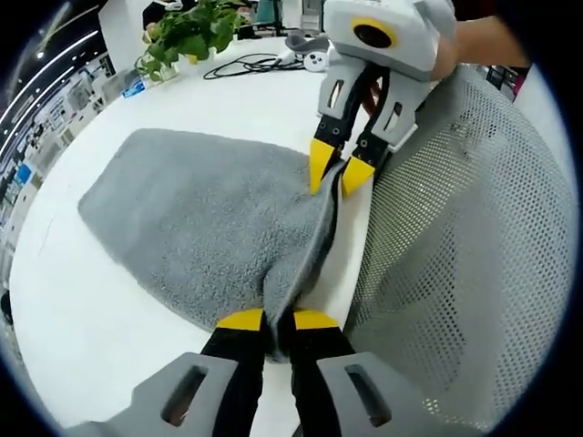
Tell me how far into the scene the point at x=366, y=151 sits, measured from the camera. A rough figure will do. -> 13 cm.
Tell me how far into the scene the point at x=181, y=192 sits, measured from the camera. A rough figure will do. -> 17 cm.
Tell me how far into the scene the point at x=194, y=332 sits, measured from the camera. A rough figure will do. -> 12 cm.
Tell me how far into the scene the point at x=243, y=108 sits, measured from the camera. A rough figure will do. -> 28 cm.
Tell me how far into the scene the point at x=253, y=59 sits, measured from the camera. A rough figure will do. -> 48 cm.
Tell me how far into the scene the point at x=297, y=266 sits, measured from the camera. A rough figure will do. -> 13 cm.
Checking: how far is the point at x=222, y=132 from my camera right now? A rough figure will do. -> 24 cm.
